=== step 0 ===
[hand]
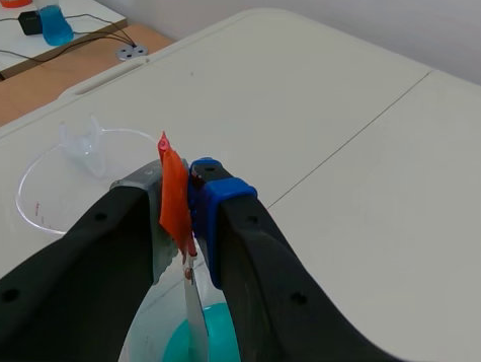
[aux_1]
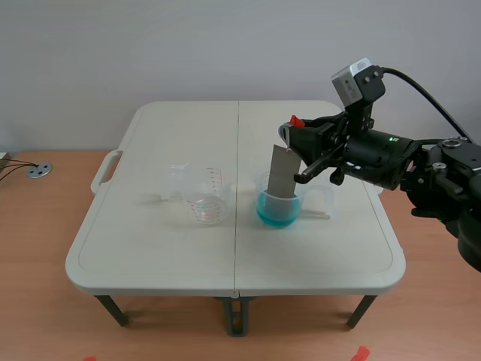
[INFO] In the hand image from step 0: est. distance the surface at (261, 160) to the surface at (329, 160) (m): 0.06
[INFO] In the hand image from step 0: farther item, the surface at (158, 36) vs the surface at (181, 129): surface at (158, 36)
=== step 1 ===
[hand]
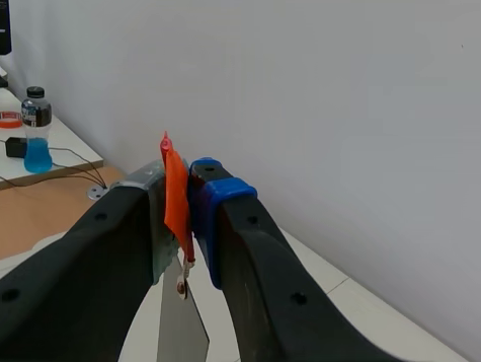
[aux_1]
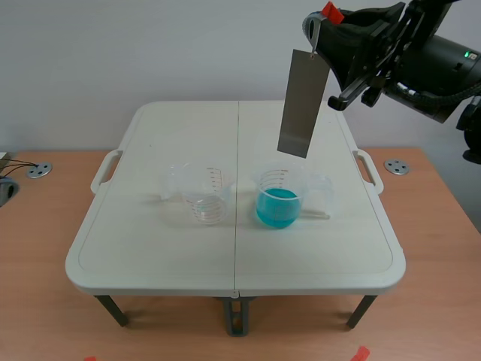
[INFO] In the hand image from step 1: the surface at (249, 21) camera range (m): 0.69
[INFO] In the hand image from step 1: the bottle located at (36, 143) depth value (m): 0.99
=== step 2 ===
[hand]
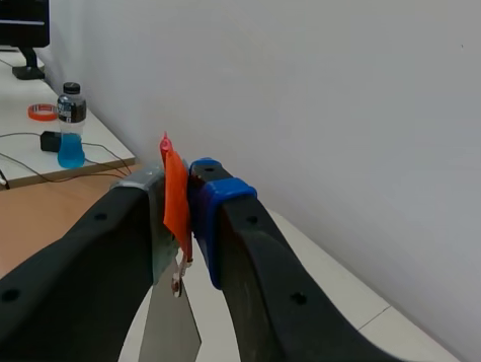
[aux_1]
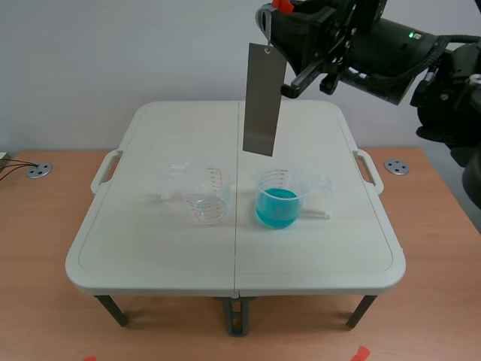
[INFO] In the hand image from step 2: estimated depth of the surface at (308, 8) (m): 0.63
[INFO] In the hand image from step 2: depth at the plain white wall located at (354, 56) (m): 0.59
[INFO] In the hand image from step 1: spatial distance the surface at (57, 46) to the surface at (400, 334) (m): 1.21
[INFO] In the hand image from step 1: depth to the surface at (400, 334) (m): 0.52
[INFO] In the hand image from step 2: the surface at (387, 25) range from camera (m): 0.54
